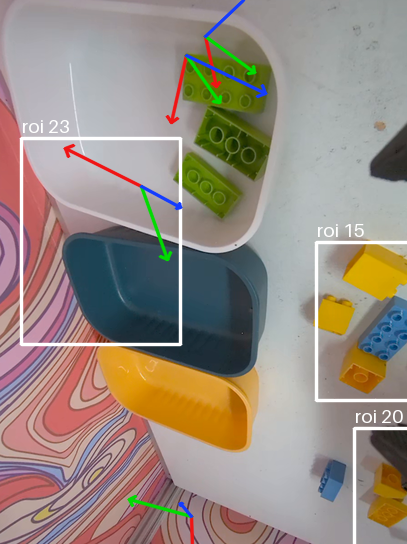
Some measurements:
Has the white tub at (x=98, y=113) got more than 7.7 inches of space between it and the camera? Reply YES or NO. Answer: YES
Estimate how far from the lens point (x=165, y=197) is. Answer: 13.9 inches
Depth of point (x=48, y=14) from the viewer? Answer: 10.9 inches
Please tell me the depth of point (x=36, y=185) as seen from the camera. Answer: 18.5 inches
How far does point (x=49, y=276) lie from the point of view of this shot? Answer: 19.5 inches
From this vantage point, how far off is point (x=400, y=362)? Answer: 12.7 inches
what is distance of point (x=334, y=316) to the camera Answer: 12.2 inches
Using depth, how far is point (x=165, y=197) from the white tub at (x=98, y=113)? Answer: 4.2 inches
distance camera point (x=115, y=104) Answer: 13.2 inches
